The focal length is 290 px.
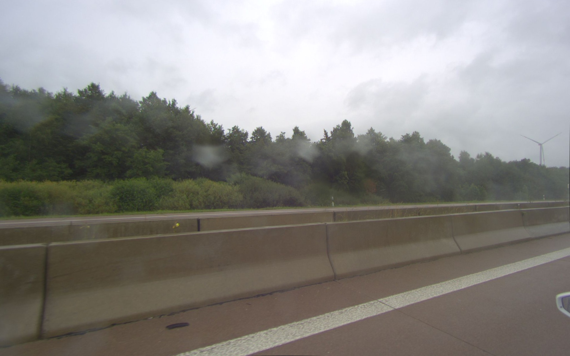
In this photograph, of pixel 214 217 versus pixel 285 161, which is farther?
pixel 285 161

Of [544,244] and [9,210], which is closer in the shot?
[544,244]

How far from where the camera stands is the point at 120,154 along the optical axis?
36.8 m

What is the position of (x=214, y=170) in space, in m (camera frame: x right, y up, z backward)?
(-13.08, 1.65, -52.48)

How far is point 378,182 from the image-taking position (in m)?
70.9

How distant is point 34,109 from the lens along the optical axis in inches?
1314

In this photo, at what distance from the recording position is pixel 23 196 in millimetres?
19841

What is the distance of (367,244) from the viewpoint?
5113 mm

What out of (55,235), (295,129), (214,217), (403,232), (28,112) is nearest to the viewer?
(55,235)

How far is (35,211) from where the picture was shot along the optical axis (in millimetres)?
20094

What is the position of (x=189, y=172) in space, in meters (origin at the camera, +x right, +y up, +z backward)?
(-16.32, 1.25, -48.92)

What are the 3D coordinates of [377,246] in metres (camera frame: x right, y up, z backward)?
(1.61, -1.15, -5.22)

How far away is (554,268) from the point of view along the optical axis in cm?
517

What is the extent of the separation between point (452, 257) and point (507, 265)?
2.90ft

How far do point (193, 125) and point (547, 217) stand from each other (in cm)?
4675

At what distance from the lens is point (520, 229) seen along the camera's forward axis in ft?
27.2

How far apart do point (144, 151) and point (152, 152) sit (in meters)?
2.24

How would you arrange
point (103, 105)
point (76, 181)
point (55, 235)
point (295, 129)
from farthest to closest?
point (295, 129), point (103, 105), point (76, 181), point (55, 235)

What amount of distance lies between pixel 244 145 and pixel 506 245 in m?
43.5

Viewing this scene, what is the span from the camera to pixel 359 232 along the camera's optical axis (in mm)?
5073

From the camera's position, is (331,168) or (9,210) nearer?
(9,210)

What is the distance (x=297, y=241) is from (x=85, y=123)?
4328 cm

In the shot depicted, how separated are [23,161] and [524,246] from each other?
4479 cm
